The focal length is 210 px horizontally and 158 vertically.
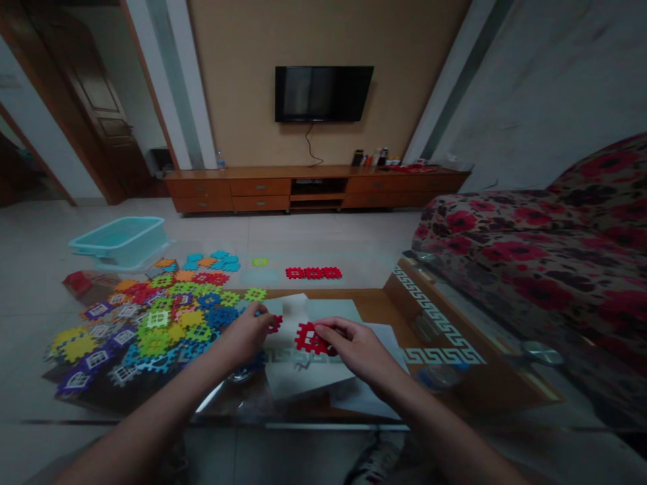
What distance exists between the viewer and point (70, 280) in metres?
0.79

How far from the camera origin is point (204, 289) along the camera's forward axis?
511 mm

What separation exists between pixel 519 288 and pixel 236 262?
1.01 meters

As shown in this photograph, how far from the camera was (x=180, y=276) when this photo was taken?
53.8 cm

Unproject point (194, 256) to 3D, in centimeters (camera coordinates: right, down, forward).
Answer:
(-44.5, 6.6, 64.0)

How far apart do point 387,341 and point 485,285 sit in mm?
561

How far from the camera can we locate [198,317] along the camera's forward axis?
0.42 meters

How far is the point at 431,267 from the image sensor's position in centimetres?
146.4

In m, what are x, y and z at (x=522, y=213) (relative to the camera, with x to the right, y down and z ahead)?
(0.826, -0.168, 1.155)

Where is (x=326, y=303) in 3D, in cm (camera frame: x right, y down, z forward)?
(0.4, 21.3, 57.1)

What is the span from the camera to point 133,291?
0.46m

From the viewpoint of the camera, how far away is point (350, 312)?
562 millimetres

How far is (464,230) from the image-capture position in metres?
1.14

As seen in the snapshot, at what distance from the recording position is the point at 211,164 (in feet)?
5.75

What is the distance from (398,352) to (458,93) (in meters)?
2.32

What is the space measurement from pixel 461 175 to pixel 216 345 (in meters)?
2.45

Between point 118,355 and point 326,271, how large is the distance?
550 millimetres

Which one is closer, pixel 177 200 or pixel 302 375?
pixel 302 375

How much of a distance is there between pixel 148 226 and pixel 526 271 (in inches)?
52.27

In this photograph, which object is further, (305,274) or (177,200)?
(177,200)
